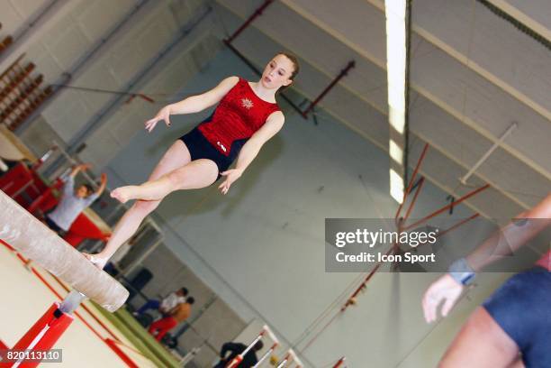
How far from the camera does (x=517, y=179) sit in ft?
42.4

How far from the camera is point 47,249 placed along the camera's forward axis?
5.10 m

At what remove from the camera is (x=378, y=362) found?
14.5 metres

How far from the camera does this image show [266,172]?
16125 mm

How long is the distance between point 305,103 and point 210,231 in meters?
3.03

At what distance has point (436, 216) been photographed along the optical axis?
15.0 m

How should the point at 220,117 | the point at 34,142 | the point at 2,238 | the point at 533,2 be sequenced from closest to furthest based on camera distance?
the point at 2,238 → the point at 220,117 → the point at 533,2 → the point at 34,142

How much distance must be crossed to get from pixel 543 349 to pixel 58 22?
10353 millimetres

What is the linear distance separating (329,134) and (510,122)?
528 centimetres

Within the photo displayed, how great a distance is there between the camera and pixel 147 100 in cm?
1579

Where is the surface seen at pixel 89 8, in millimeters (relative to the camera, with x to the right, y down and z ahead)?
(-2892, -2724, 13227)

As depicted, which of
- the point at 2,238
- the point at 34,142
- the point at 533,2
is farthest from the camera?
the point at 34,142

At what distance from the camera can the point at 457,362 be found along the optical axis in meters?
3.75

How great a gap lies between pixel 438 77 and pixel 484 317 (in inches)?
321

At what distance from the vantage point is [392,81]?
11000mm

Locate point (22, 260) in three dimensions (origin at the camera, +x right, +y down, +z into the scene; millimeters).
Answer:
(-2446, 737, 8234)

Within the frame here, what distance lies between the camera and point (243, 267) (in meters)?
15.6

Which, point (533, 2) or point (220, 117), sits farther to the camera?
point (533, 2)

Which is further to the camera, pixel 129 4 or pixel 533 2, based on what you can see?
pixel 129 4

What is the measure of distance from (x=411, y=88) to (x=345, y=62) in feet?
5.63

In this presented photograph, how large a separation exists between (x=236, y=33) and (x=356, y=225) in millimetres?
4003

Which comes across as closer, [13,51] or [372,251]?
[13,51]

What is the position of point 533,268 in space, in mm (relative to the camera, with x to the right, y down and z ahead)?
(1181, 386, 3895)
